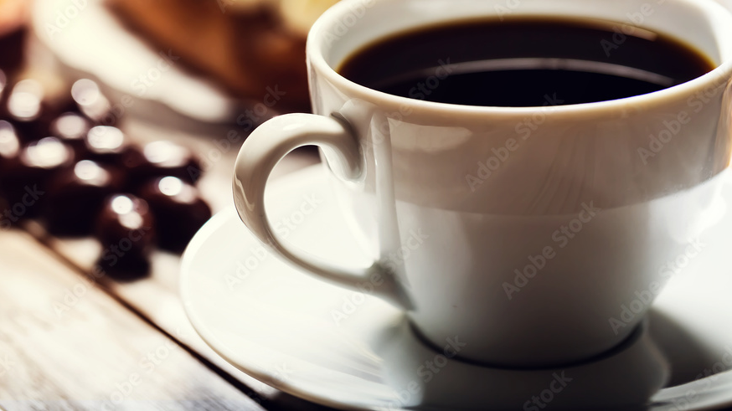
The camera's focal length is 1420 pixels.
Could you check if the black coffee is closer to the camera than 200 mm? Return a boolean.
False

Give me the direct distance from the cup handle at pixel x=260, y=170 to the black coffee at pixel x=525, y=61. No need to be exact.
67 mm

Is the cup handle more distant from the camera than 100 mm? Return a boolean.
True

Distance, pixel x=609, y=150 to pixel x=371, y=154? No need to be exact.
43 mm

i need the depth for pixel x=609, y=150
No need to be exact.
243 mm

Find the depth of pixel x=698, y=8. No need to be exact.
272 mm

